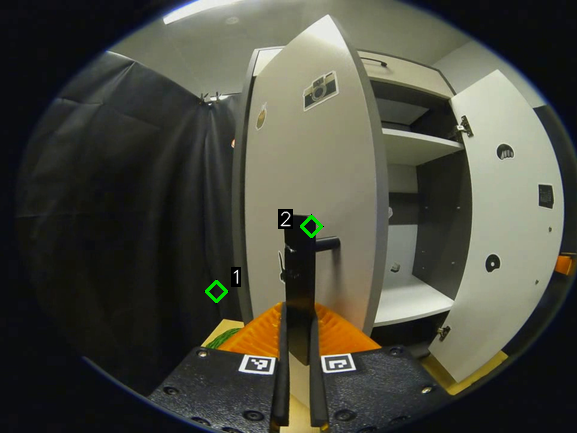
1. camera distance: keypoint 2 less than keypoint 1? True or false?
true
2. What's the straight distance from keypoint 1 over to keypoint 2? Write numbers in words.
twenty-seven centimetres
